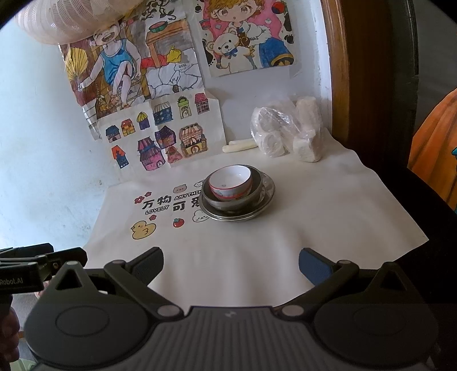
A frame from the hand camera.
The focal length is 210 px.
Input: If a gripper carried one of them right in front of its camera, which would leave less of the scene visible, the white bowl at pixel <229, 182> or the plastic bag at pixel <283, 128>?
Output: The plastic bag.
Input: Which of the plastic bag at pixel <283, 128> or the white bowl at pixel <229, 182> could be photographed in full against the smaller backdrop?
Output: The white bowl.
